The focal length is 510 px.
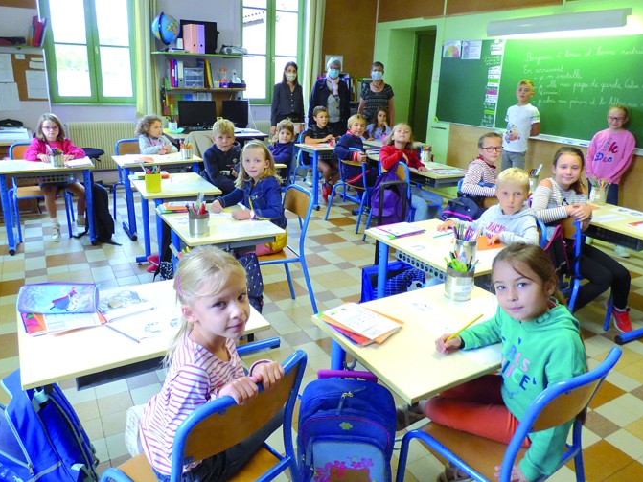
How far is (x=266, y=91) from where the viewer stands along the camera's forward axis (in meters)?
8.02

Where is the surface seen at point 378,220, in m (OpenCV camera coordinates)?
(0.46, -0.16, 4.12)

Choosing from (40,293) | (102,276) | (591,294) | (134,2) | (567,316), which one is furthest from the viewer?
(134,2)

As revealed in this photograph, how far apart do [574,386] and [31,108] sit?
6370 mm

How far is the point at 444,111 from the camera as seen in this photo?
6947 mm

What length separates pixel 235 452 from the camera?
1.39 meters

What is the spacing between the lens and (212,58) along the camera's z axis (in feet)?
24.0

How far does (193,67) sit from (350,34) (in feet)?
8.57

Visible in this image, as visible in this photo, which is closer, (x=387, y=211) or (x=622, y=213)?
(x=622, y=213)

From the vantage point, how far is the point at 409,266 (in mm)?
2987

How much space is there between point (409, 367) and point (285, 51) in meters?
7.35

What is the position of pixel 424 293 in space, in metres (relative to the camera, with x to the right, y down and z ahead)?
(0.42, 0.22, 2.07)

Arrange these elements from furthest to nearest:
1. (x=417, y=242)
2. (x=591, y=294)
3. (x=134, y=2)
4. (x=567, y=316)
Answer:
(x=134, y=2), (x=591, y=294), (x=417, y=242), (x=567, y=316)

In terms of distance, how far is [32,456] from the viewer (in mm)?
1500

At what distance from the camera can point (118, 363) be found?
1.51 metres

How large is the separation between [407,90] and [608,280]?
572 centimetres

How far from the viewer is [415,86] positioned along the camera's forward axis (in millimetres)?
8293

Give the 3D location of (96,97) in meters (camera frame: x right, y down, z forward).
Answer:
(-3.03, -1.94, 6.89)

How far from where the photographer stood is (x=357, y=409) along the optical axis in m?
1.63

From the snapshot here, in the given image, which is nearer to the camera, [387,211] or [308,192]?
[308,192]

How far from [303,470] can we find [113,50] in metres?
6.76

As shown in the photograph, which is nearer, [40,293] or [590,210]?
[40,293]

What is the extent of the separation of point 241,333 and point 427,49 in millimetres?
7770
